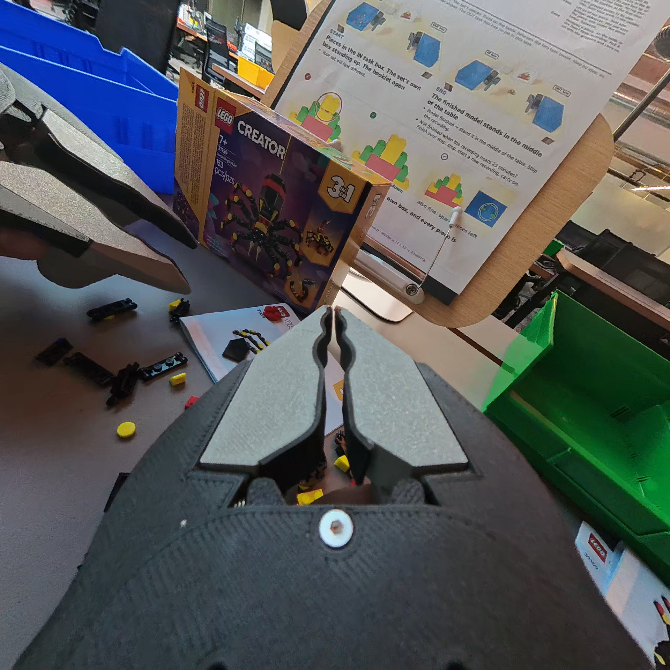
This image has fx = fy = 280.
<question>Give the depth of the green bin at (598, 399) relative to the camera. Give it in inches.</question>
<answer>16.9 inches</answer>
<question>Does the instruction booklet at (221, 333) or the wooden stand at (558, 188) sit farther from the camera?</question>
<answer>the wooden stand</answer>
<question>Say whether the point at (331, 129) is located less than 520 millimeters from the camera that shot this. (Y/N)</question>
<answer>Y</answer>
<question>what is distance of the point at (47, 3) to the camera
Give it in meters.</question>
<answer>3.099 meters</answer>
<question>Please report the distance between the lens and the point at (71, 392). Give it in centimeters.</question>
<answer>15.6 centimeters</answer>
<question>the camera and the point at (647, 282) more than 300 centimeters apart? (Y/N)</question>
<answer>N</answer>
